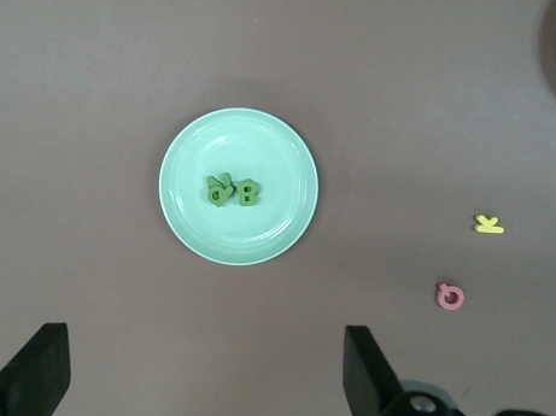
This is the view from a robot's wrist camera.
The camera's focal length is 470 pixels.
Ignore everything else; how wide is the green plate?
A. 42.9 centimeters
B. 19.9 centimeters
B
